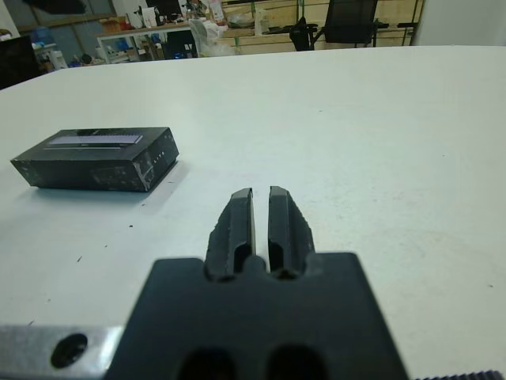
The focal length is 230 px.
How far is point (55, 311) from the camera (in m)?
0.11
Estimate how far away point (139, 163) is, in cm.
16.6
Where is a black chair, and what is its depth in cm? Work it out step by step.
Position in the image: (348, 17)
Edges: (294, 26), (380, 21)
Size in pixels = sqrt((380 - 294)**2 + (26 - 21)**2) = 86 px
Physical size ~ 70.2 cm
Distance from the camera = focal length * physical size / size in pixels = 230 * 70.2 / 86 = 187.7 cm
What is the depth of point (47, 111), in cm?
38.2
